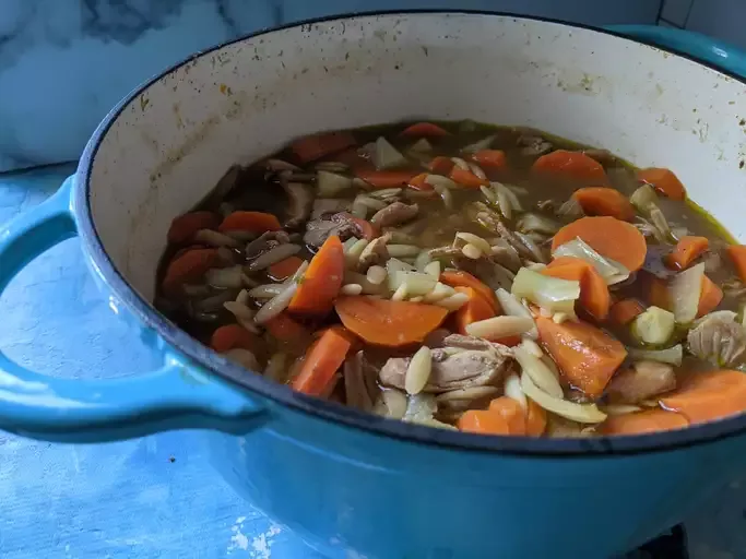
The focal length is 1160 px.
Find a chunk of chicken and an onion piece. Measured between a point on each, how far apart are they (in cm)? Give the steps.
Chunk of chicken: pixel (454, 368), depth ≈ 33.3 cm
Onion piece: pixel (561, 404), depth ≈ 32.9 cm
Offset in the image plane ≈ 3.2 cm
Depth offset = 33.3 − 32.9 = 0.4 cm
Straight-line distance = √(offset in the image plane² + depth offset²) = √(3.2² + 0.4²) = 3.2 cm
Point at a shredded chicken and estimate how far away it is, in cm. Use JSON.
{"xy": [641, 382], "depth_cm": 34.0}
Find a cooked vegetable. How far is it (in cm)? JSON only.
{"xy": [389, 320], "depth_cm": 34.6}
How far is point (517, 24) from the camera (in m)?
0.43
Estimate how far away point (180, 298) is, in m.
0.37
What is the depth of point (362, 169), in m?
0.44
